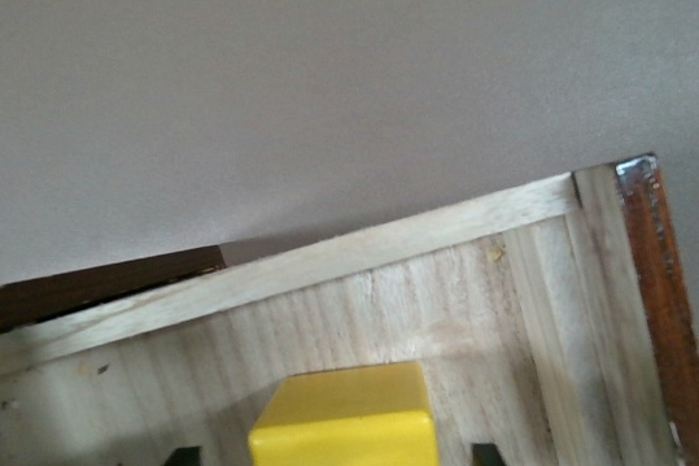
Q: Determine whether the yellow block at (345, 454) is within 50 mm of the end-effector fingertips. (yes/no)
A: Yes.
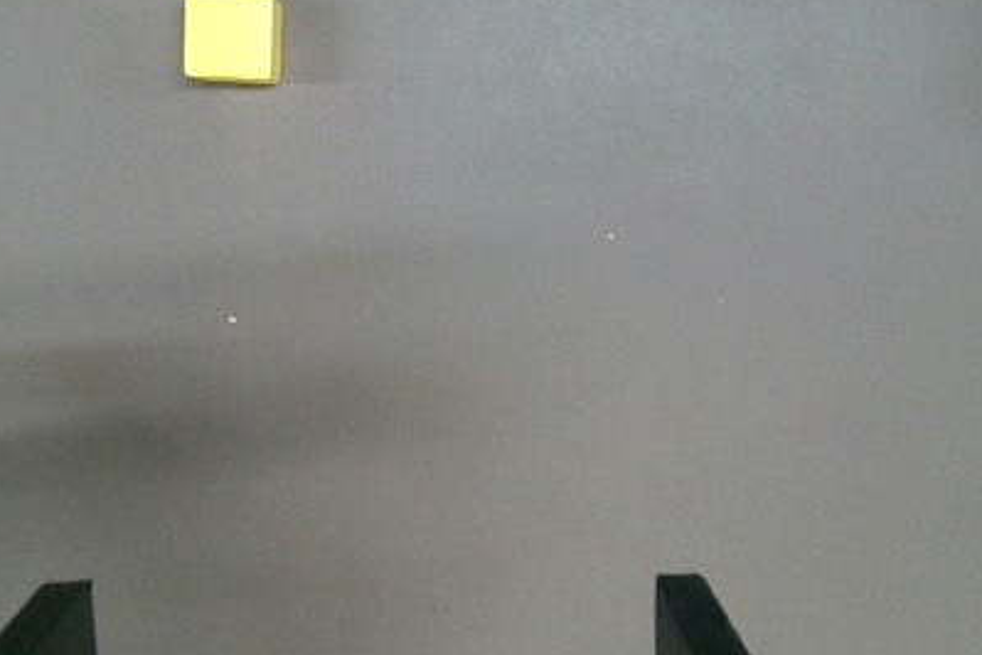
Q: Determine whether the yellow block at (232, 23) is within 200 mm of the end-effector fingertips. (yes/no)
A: No.
